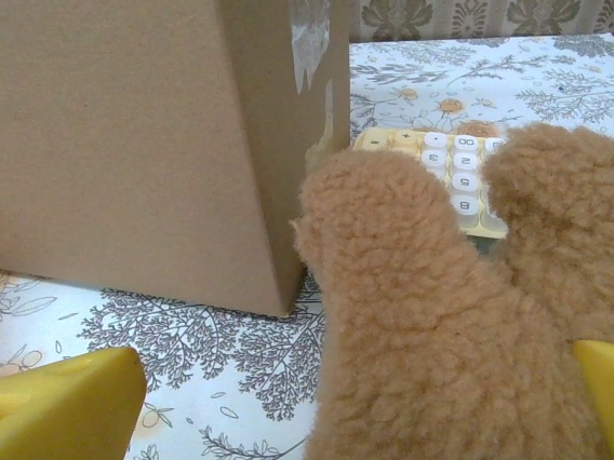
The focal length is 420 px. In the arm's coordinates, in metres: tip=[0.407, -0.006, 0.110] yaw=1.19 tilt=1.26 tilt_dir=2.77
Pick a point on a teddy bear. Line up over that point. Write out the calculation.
Teddy bear: pixel (476, 305)
Where the gripper would land: (354, 366)
Error right in the image ≈ 0.026 m
Error up in the image ≈ 0.006 m
Image right, in the arm's axes = (cos(yaw), sin(yaw)) = (cos(1.19), sin(1.19)) = (0.372, 0.928)
Image up, in the arm's axes = (-sin(yaw), cos(yaw)) = (-0.928, 0.372)
Move = error right · image right + error up · image up = 0.026 · (0.372, 0.928) + 0.006 · (-0.928, 0.372) = (0.004, 0.026) m
Target = tip + move = (0.407, -0.006) + (0.004, 0.026) = (0.411, 0.020) m
Length of the move = √(0.004² + 0.026²) = 0.026 m
Lined up already (within 0.02 m)? 0.026 ≥ 0.02, so no
